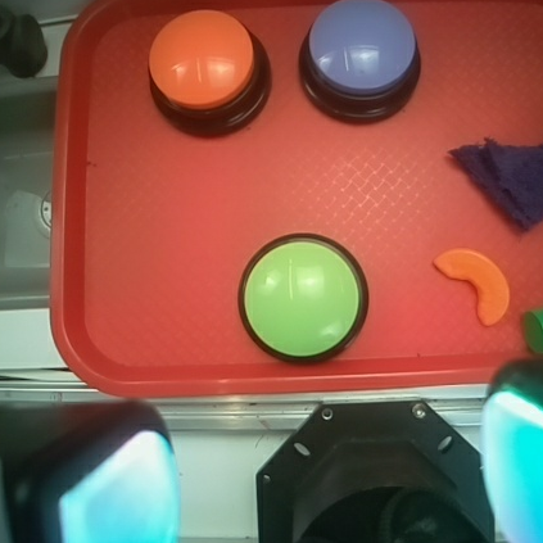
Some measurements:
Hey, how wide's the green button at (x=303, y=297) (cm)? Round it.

8 cm

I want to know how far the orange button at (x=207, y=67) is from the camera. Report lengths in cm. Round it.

28 cm

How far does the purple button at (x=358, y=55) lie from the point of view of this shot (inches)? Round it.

11 in

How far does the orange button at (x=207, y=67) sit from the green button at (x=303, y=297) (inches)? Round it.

7 in

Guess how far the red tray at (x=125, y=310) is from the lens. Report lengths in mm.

293 mm

